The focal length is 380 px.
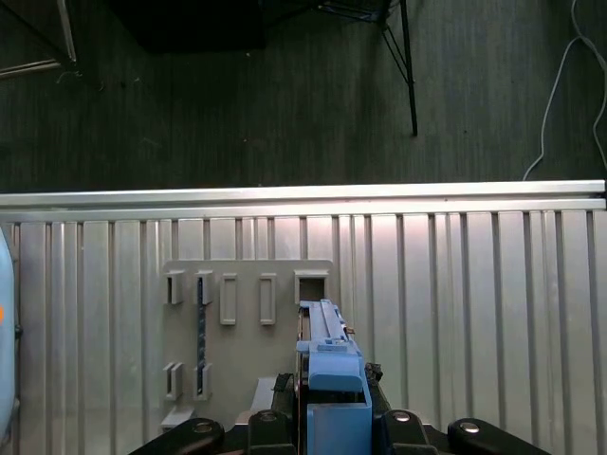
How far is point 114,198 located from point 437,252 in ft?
1.325

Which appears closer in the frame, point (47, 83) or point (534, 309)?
point (534, 309)

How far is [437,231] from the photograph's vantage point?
46.2 cm

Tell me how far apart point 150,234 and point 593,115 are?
151.1 centimetres

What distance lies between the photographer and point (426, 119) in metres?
1.285

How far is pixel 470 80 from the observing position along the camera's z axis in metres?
1.293

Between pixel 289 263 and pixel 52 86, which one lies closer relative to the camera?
pixel 289 263

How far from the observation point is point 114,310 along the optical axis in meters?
0.462

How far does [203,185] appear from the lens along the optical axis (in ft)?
4.205

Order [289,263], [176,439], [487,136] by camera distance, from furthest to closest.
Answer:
[487,136], [289,263], [176,439]

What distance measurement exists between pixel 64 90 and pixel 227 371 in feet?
4.298

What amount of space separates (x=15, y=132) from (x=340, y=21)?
1196mm

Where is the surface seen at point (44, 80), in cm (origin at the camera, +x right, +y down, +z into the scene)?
(-90.3, -53.6, 130.0)

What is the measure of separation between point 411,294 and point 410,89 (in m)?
0.894

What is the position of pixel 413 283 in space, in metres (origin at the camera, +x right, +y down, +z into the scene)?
(0.137, 0.063, 0.460)

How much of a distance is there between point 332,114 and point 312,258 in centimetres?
94.0

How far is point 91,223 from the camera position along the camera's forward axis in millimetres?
462

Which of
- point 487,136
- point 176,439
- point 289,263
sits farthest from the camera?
point 487,136

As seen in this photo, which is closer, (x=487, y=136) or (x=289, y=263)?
(x=289, y=263)

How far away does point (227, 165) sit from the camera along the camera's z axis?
1.282m

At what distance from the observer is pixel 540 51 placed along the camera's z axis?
1.303 meters

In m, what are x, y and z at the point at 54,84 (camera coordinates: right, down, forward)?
(-0.866, -0.519, 1.300)

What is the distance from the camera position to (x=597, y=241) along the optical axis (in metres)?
0.460
